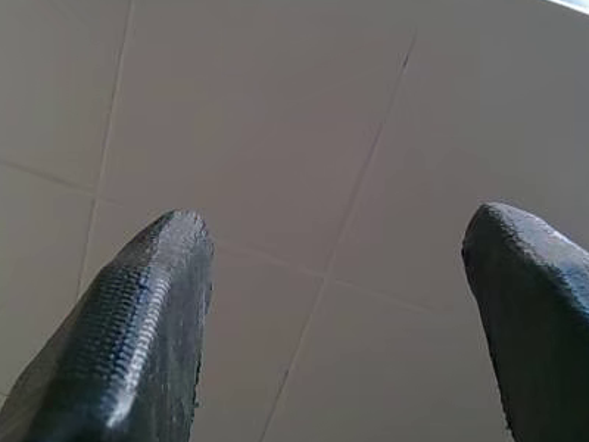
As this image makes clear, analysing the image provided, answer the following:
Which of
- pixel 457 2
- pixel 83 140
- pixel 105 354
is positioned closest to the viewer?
pixel 105 354

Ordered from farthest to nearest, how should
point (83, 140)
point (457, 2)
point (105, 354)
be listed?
point (83, 140), point (457, 2), point (105, 354)

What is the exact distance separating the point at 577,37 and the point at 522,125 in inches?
2.52

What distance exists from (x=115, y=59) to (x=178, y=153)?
0.262 ft

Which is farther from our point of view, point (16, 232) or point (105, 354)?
point (16, 232)

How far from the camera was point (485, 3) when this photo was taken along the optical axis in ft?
1.21

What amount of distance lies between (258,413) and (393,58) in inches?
12.88

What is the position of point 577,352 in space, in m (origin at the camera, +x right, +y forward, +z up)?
(0.031, 0.065, -0.014)

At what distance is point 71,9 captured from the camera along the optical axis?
40.0 cm

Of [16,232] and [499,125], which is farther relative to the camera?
[16,232]

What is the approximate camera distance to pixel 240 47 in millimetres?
396

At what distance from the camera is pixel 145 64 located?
410mm

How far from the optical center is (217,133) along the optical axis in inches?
16.74

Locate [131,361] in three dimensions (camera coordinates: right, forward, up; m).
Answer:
(-0.016, 0.061, -0.014)

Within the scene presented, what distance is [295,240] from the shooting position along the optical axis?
0.45 metres

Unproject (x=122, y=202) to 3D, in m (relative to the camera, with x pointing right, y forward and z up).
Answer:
(-0.134, 0.462, 0.015)

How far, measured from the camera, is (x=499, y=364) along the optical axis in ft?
0.29

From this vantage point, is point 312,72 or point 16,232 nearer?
point 312,72

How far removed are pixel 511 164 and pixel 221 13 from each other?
0.22 meters

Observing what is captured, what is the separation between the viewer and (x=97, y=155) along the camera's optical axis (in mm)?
448

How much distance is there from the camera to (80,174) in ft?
1.50

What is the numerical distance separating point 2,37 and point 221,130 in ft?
0.56

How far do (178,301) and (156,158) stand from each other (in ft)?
1.25
